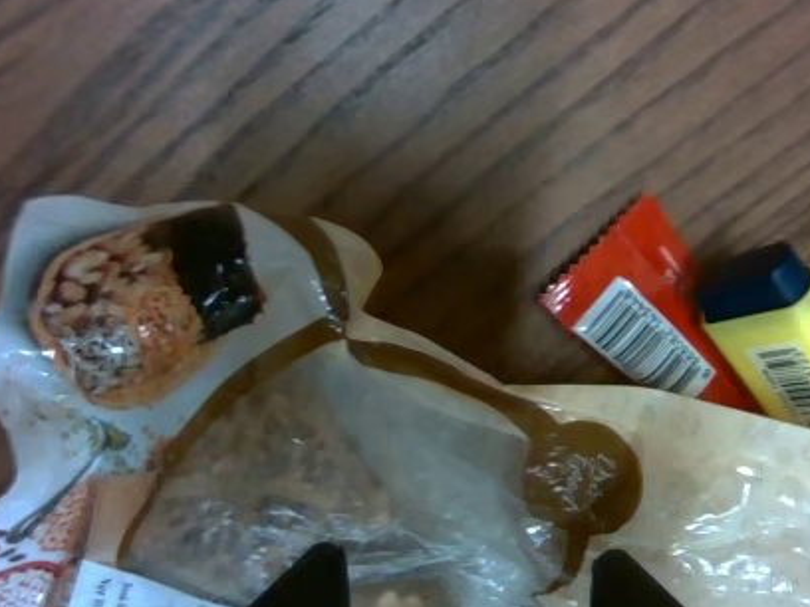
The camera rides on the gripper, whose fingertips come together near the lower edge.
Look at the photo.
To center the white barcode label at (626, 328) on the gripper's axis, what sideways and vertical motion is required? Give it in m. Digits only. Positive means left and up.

-0.034, 0.013

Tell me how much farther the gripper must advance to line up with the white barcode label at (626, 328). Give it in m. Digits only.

0.065

